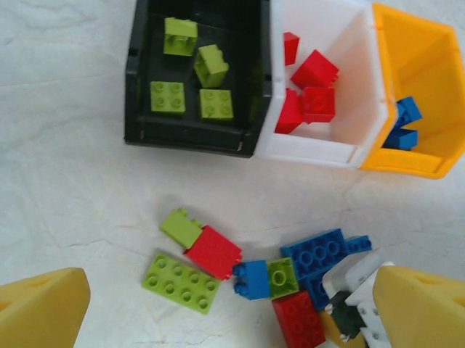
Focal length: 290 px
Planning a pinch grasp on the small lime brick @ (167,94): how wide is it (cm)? 3.2 centimetres
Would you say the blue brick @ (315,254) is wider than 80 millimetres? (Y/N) N
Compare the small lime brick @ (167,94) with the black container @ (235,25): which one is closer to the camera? The small lime brick
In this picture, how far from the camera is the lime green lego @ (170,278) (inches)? 9.8 inches
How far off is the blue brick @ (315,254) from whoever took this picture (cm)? 27.9 centimetres
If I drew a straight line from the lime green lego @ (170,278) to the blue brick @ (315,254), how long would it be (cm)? 14.0 centimetres
